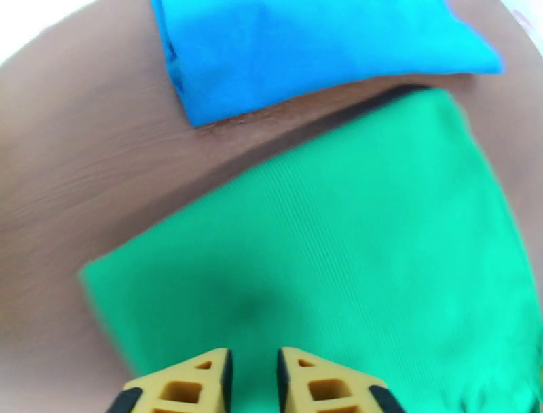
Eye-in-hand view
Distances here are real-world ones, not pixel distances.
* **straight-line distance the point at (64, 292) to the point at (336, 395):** 12.9 centimeters
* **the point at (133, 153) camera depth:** 12.8 centimeters
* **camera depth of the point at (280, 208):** 11.9 centimeters
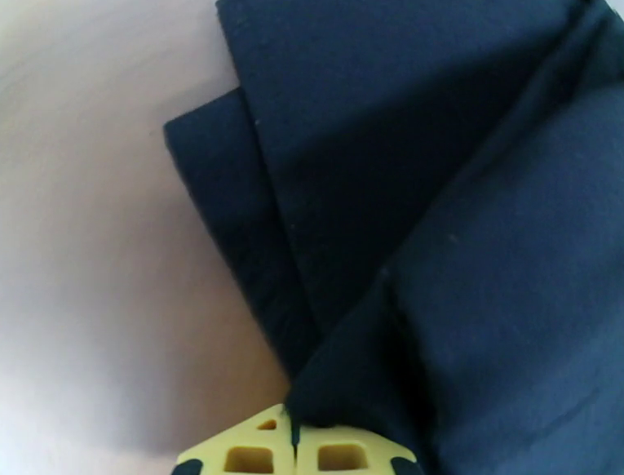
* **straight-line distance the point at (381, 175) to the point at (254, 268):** 4.2 centimeters
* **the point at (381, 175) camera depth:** 9.2 centimeters
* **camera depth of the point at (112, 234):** 8.5 centimeters
